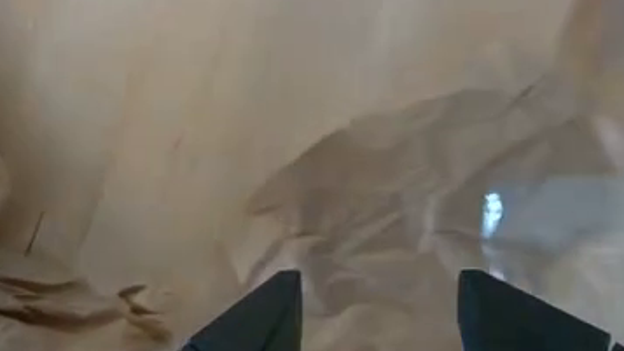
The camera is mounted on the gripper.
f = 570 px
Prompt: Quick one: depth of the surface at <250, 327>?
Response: It's 7.8 cm away.

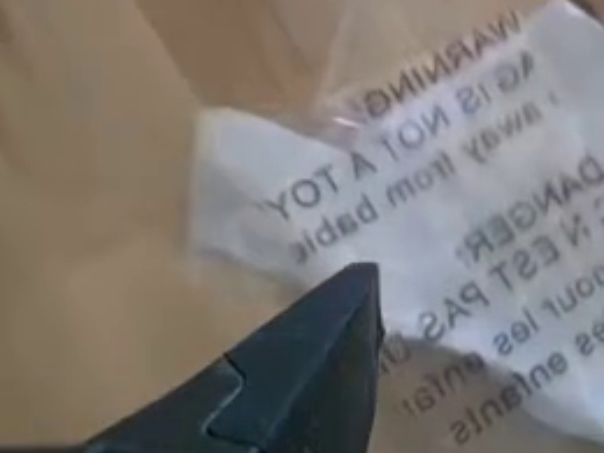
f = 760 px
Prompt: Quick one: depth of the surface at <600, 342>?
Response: It's 15.8 cm away.

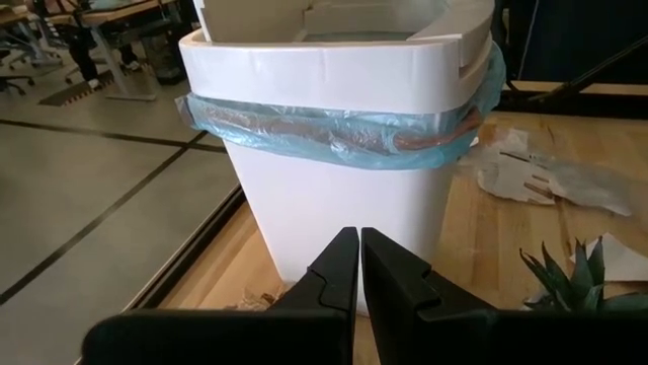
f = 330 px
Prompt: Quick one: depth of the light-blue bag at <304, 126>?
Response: It's 21.0 cm away.

